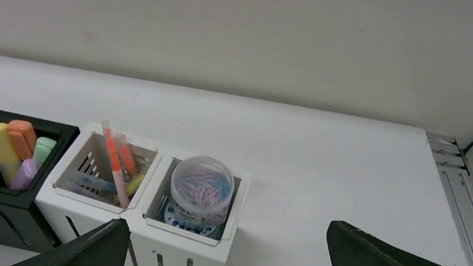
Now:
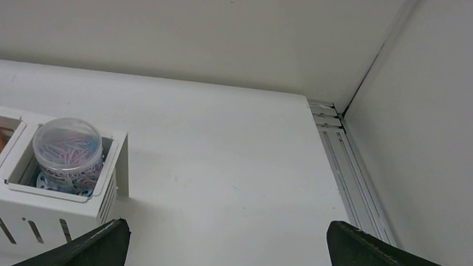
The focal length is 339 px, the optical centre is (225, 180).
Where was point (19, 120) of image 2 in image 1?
[155, 152]
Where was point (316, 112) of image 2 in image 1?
[435, 148]
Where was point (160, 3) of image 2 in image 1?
[284, 30]
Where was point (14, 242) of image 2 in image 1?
[137, 265]
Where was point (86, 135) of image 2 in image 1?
[216, 172]
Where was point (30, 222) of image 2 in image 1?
[158, 255]
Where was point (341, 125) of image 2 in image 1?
[464, 165]
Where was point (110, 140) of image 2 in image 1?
[239, 179]
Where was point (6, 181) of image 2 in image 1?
[144, 215]
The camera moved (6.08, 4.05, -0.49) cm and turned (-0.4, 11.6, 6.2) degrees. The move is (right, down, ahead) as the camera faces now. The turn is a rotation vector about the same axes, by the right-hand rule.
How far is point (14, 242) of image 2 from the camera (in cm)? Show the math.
In image 1: (137, 265)
Lens distortion: small
With the camera's turn undone = (137, 265) rotated by (0.4, -11.6, -6.2) degrees = (70, 282)
Parallax in x = 70 - 14 = 56 px
Pixels from centre = 70 - 225 = -155 px
Depth = (focal length * move right - pixels from centre * move ahead) / parallax = (339 * 6.08 - (-155) * (-0.49)) / 56 = (2061.12 - 75.95) / 56 = 1985.17 / 56 = 35.4 cm
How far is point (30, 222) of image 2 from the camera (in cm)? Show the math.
In image 1: (158, 255)
Lens distortion: small
With the camera's turn undone = (158, 255) rotated by (0.4, -11.6, -6.2) degrees = (92, 268)
Parallax in x = 92 - 30 = 62 px
Pixels from centre = 92 - 225 = -133 px
Depth = (focal length * move right - pixels from centre * move ahead) / parallax = (339 * 6.08 - (-133) * (-0.49)) / 62 = (2061.12 - 65.17) / 62 = 1995.95 / 62 = 32.2 cm
